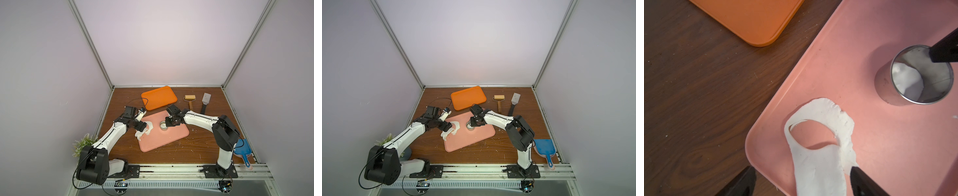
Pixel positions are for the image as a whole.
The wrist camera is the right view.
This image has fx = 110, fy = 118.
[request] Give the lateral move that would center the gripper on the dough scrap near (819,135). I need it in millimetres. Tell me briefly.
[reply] Estimate: 27 mm right.
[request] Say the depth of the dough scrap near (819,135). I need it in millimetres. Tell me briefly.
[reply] Maybe 164 mm.
